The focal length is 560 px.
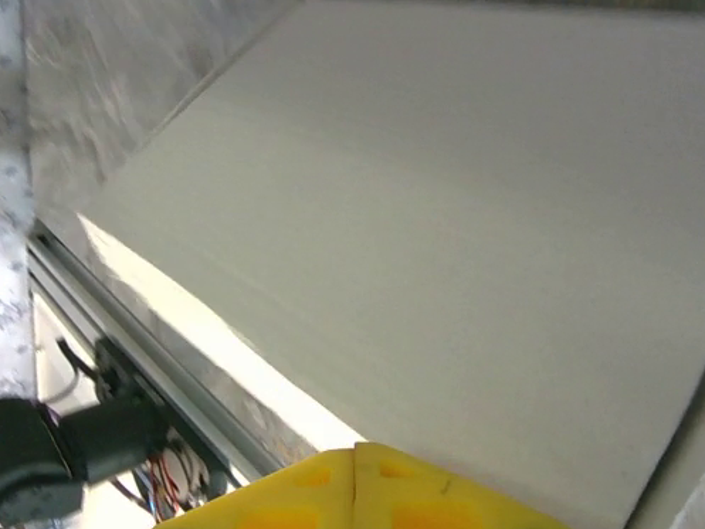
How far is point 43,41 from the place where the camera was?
503 millimetres

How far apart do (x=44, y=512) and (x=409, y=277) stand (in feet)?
1.255

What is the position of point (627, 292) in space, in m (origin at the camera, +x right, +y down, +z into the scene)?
(0.051, 0.005, 0.103)

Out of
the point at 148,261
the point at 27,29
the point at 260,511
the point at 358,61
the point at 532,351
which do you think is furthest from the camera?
the point at 27,29

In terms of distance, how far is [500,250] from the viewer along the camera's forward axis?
11.9 centimetres

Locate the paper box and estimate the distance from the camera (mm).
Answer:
(460,207), 131 mm

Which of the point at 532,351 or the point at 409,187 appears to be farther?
the point at 409,187

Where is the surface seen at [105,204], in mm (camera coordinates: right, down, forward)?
(-87, -21, 193)

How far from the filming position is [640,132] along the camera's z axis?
12.4 cm

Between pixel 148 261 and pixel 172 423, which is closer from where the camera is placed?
pixel 148 261

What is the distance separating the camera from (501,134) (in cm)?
14.1

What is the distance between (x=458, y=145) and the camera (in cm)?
14.4

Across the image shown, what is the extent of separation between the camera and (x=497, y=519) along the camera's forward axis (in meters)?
0.066

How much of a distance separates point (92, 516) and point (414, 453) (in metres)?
0.689

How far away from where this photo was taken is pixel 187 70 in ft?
1.115

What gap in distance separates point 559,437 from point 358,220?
0.072 m

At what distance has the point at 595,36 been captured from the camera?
15.1 cm

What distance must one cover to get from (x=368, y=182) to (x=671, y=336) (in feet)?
0.267
